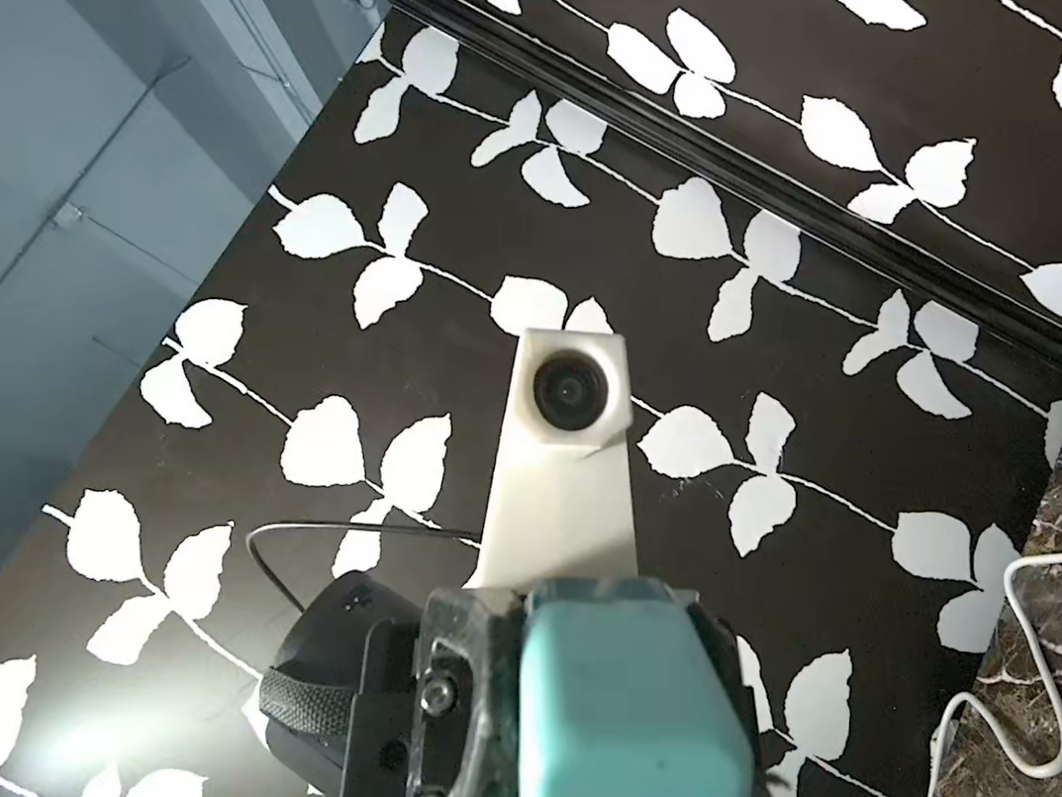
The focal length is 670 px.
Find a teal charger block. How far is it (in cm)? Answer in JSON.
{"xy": [637, 752], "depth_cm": 7.2}
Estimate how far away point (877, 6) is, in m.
0.550
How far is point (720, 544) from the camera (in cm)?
72.3
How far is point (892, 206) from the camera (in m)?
0.734
